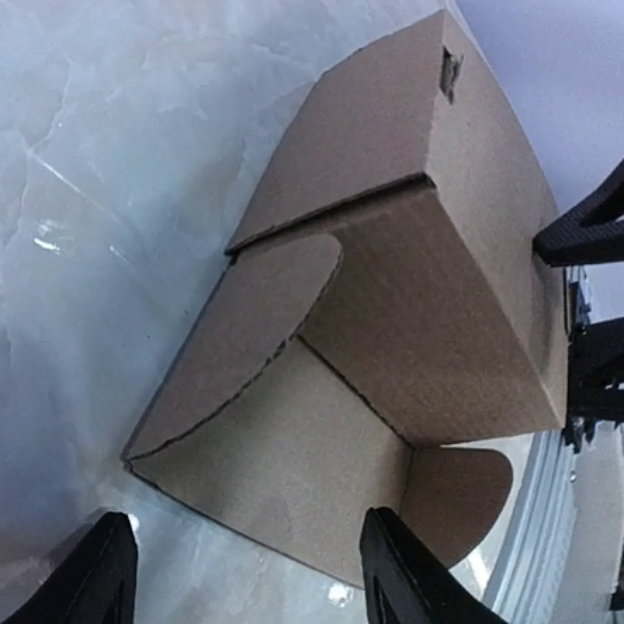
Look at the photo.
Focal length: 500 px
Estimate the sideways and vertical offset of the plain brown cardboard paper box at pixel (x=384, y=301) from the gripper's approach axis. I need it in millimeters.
35mm to the right and 31mm up
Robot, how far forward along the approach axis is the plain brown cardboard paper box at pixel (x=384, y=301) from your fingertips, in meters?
0.04m
